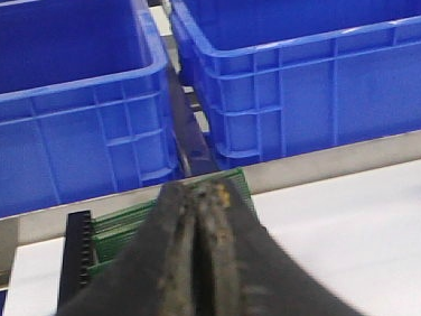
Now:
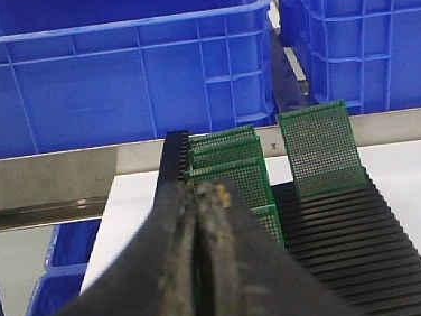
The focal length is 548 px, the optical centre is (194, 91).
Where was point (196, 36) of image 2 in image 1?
[93, 102]
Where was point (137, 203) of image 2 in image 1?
[43, 277]
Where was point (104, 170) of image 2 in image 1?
[5, 243]
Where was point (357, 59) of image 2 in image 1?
[252, 113]
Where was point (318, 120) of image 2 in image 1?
hidden
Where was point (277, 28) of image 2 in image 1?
[176, 67]
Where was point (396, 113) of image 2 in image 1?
[292, 159]
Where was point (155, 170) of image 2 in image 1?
[60, 237]
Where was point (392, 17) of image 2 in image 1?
[281, 72]
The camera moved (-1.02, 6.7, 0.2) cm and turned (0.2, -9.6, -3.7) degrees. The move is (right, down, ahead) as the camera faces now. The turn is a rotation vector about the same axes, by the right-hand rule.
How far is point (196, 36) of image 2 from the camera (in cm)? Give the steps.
Match in image 1: (93, 102)
Lens distortion: small
With the camera's turn undone = (93, 102) rotated by (-0.2, 9.6, 3.7) degrees = (185, 100)
Parallax in y = 100 − 36 = 64 px
Pixels from centre = 100 − 91 = 9 px
Depth = (focal length × move down − pixels from centre × move ahead) / parallax = (548 × 6.7 − 9 × 0.2) / 64 = (3671.6 − 1.8) / 64 = 3669.8 / 64 = 57.3 cm
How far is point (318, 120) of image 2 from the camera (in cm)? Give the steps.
Match in image 1: hidden, so can't triangulate
Estimated depth ≈ 47.7 cm
